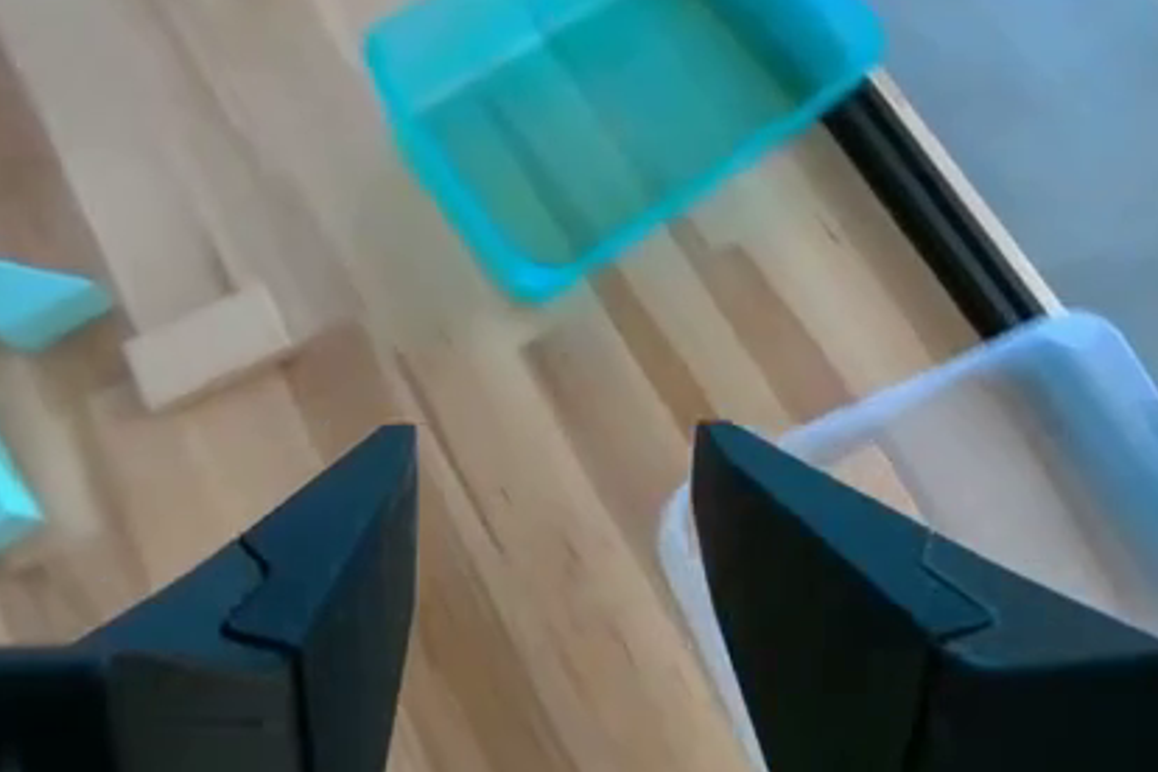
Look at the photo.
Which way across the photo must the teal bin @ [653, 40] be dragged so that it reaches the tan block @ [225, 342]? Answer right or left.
left
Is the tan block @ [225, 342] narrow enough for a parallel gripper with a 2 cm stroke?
No
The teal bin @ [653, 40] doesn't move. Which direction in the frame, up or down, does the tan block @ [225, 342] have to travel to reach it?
up
